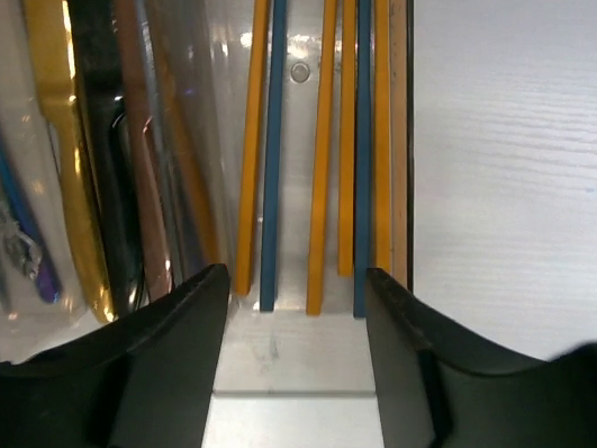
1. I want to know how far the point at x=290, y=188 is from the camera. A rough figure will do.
8 inches
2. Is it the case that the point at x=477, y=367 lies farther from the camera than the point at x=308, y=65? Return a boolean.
false
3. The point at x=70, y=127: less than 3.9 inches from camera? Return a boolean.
false
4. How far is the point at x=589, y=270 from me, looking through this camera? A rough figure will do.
8 inches
